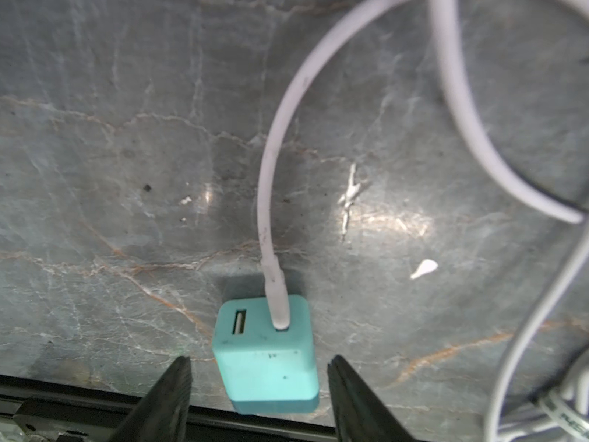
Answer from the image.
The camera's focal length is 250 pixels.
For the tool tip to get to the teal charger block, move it 0.3 centimetres right, 0.1 centimetres up and 0.0 centimetres back.
